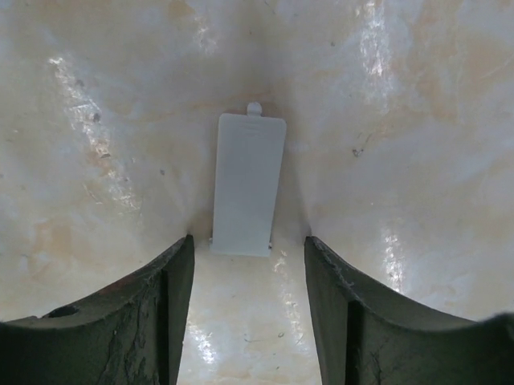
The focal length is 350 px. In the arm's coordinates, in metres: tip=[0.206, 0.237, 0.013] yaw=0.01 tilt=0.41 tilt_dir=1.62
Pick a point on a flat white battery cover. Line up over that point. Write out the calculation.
Flat white battery cover: pixel (248, 184)
Spot straight below the gripper: (248, 242)
Offset right in the picture ≈ 0.000 m
Offset up in the picture ≈ 0.028 m
Picture right, in the arm's axes = (cos(yaw), sin(yaw)) = (cos(0.01), sin(0.01)) = (1.000, 0.010)
Picture up, in the arm's axes = (-sin(yaw), cos(yaw)) = (-0.010, 1.000)
Move = offset right * picture right + offset up * picture up = 0.000 * (1.000, 0.010) + 0.028 * (-0.010, 1.000) = (0.000, 0.028) m
New position = tip + move = (0.206, 0.237) + (0.000, 0.028) = (0.206, 0.265) m
Length of the move = sqrt(0.000^2 + 0.028^2) = 0.028 m
Lined up before moving (within 0.02 m)? 0.028 >= 0.02, so no
